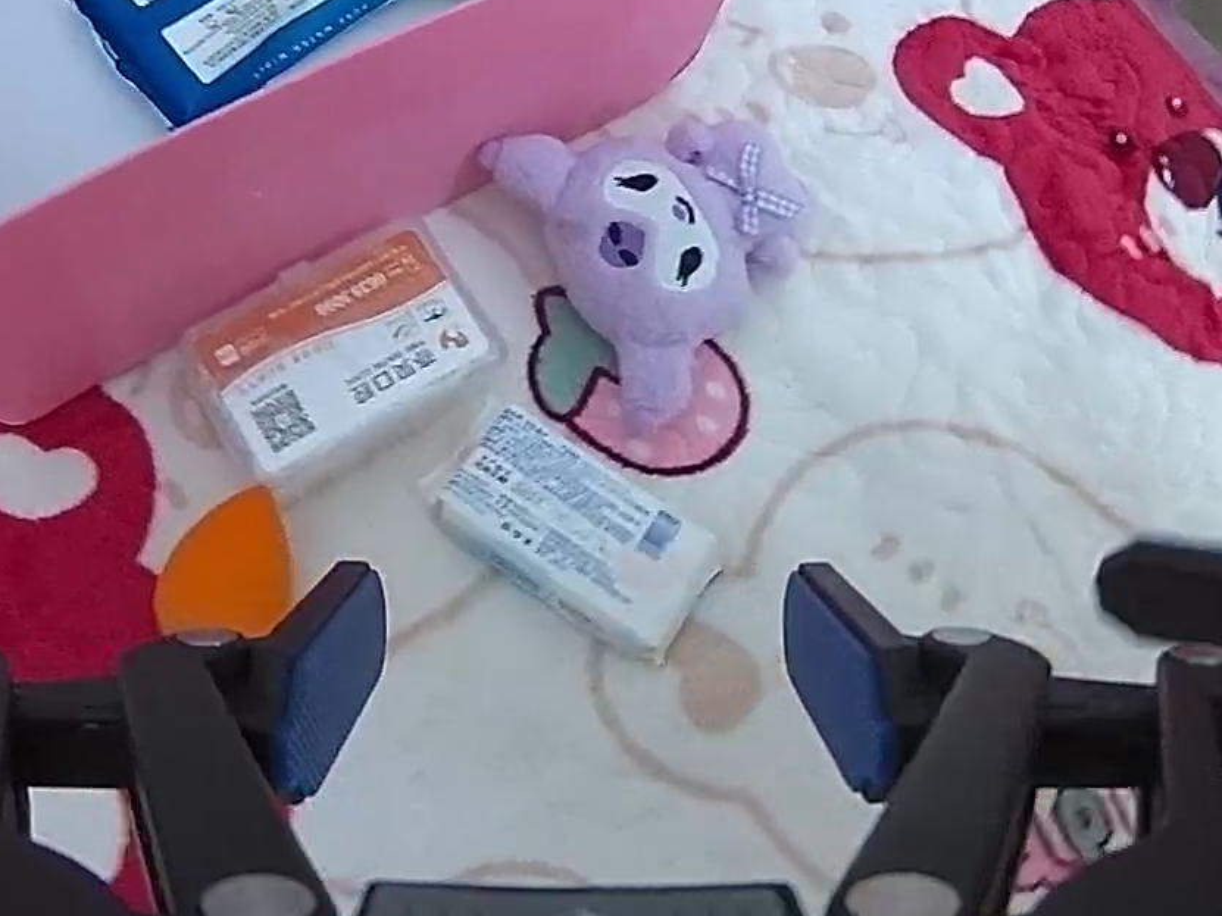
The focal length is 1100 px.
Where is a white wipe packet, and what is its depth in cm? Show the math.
Pixel: (575, 527)
Endpoints: (461, 457), (693, 612)
Size in the image = √((693 - 461)² + (612 - 457)²) = 279 px
Physical size ≈ 8.4 cm
Depth = focal length · physical size / size in the image = 1100 · 8.4 / 279 = 33.1 cm
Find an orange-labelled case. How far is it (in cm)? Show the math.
Pixel: (340, 359)
Endpoints: (216, 426), (463, 289)
Size in the image = √((463 - 216)² + (426 - 289)²) = 282 px
Physical size ≈ 8.6 cm
Depth = focal length · physical size / size in the image = 1100 · 8.6 / 282 = 33.5 cm
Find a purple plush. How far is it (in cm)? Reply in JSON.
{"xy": [662, 263], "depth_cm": 35.0}
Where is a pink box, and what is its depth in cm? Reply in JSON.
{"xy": [328, 172], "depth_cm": 30.9}
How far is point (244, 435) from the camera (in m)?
0.308
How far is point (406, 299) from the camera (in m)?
0.335
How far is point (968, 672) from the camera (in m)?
0.096
